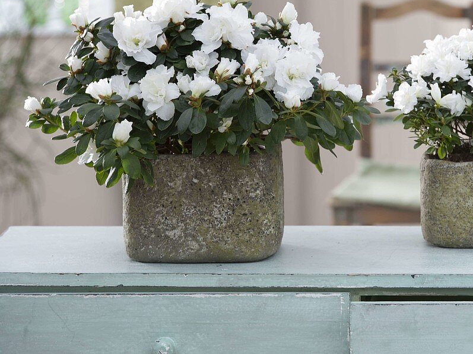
Q: What's the distance from my viewpoint to the white azalea plant at (194, 86)? Reply in plain English.
A: Estimated at 4.4 ft.
Q: What's farther from the viewpoint: the wooden chair at (374, 176) or the rustic stone planter at (206, 210)? Reply in plain English.
A: It would be the wooden chair.
Q: Need depth of pixel (431, 237) from the camera. Reply in plain English.
A: Roughly 4.7 ft.
